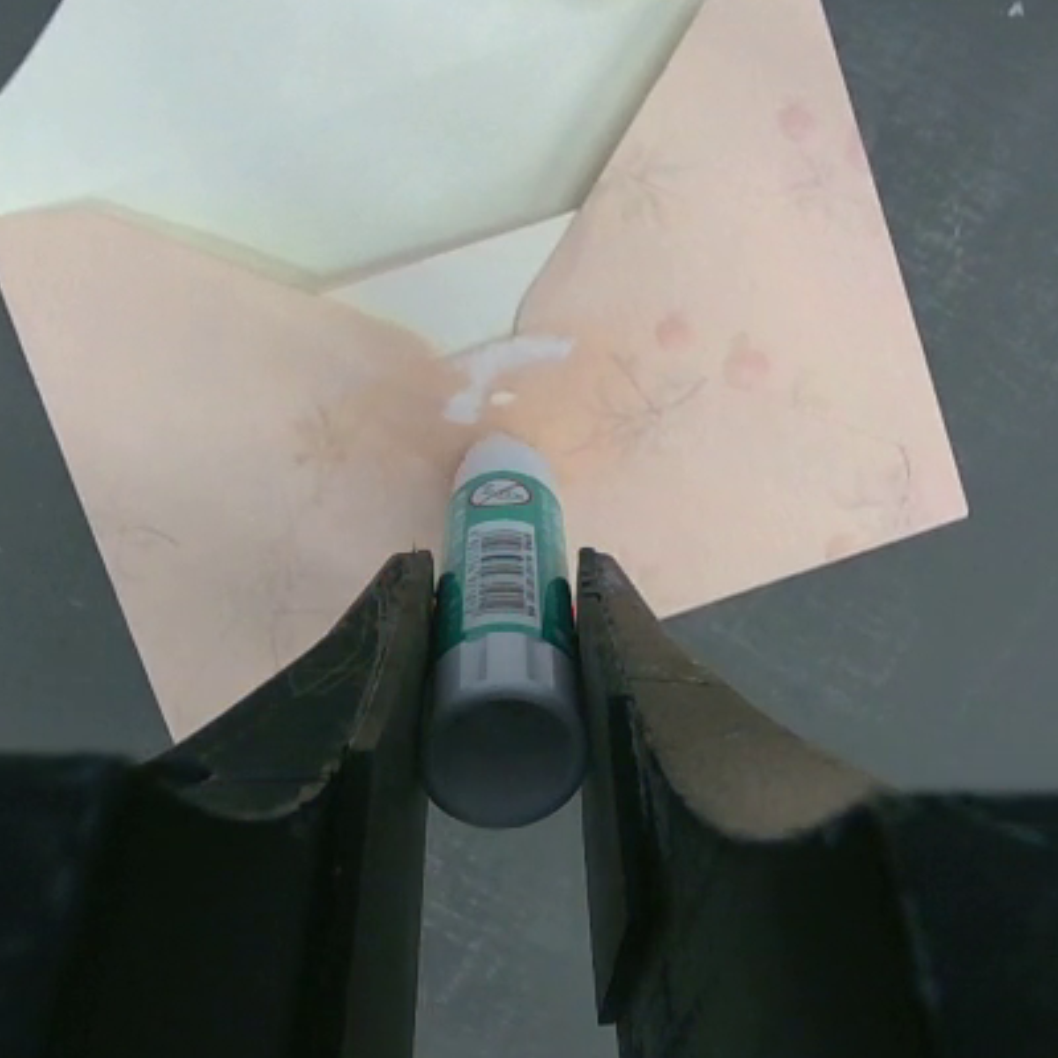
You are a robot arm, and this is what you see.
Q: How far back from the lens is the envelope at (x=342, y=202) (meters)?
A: It's roughly 0.195 meters from the lens.
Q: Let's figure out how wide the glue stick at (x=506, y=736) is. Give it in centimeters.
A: Approximately 1.7 centimeters.
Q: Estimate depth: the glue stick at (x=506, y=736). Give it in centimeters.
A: 11.6 centimeters or so.
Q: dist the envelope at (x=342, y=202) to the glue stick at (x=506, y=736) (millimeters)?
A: About 115 millimeters, straight-line.
